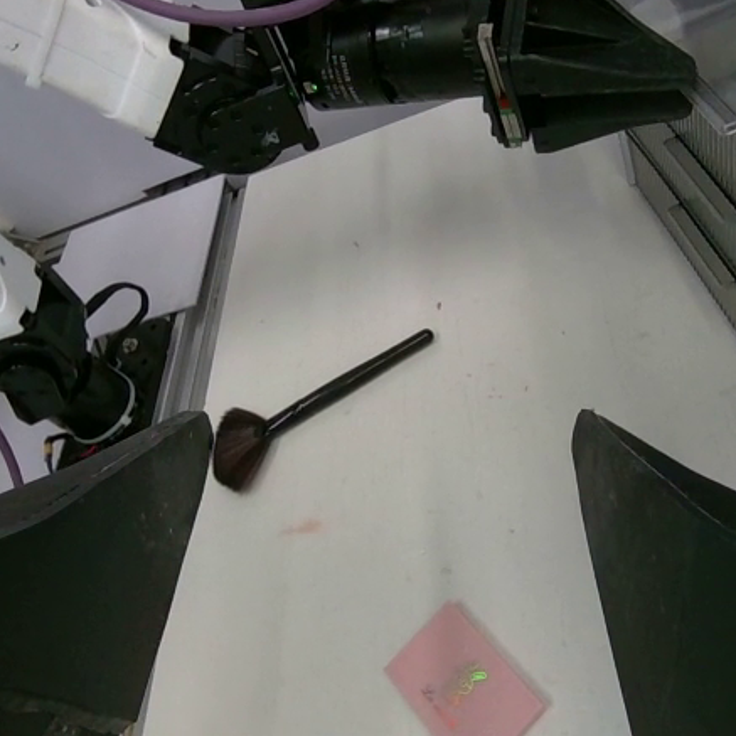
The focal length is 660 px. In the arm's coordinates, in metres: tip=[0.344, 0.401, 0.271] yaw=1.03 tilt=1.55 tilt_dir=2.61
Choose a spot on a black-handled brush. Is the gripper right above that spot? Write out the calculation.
Black-handled brush: at (243, 437)
Where the gripper would land: (573, 668)
Gap right in the image ≈ -0.218 m
Gap up in the image ≈ 0.171 m
Image right, in the arm's axes = (cos(yaw), sin(yaw)) = (cos(1.03), sin(1.03)) = (0.515, 0.857)
Image up, in the arm's axes = (-sin(yaw), cos(yaw)) = (-0.857, 0.515)
Move = gap right × image right + gap up × image up = -0.218 × (0.515, 0.857) + 0.171 × (-0.857, 0.515) = (-0.259, -0.099) m
New position = tip + move = (0.344, 0.401) + (-0.259, -0.099) = (0.085, 0.302) m
Length of the move = √((-0.259)² + (-0.099)²) = 0.277 m
Lined up (within 0.02 m)? 0.277 ≥ 0.02, so no
